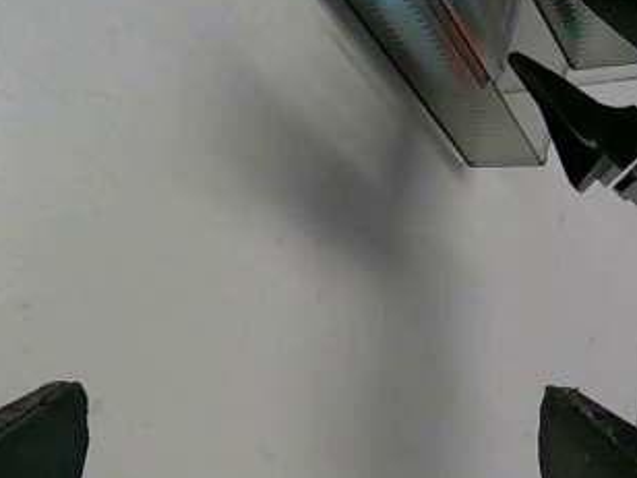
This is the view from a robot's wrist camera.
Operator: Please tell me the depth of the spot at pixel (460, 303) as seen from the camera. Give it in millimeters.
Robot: Around 521 millimeters.
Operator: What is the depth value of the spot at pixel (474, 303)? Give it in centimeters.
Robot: Depth: 53.7 centimeters.
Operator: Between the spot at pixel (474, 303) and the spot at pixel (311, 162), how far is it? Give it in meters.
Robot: The distance is about 0.187 meters.
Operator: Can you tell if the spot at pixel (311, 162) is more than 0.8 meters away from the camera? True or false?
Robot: false
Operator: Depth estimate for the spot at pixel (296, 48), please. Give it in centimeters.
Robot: Its depth is about 39.9 centimeters.
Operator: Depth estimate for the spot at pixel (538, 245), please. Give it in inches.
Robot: Maybe 24.4 inches.
